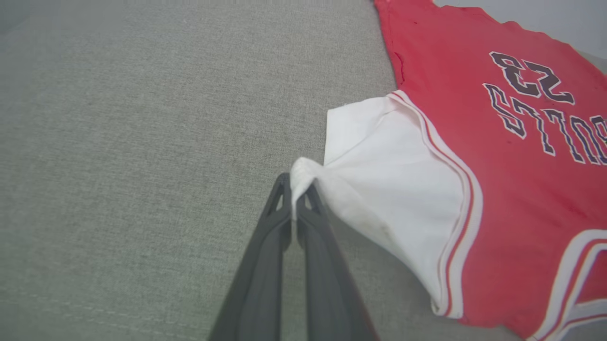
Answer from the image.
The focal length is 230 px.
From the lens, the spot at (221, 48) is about 21.3 cm away.
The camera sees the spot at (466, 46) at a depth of 26.8 cm.
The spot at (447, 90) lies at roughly 21.8 cm from the camera.
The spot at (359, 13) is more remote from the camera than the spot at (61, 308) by 16.7 cm.
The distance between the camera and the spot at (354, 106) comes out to 18.8 cm.
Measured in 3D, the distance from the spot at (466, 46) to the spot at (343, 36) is 15.5 cm.
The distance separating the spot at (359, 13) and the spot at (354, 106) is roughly 17.1 cm.
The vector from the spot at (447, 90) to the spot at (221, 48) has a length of 21.8 cm.
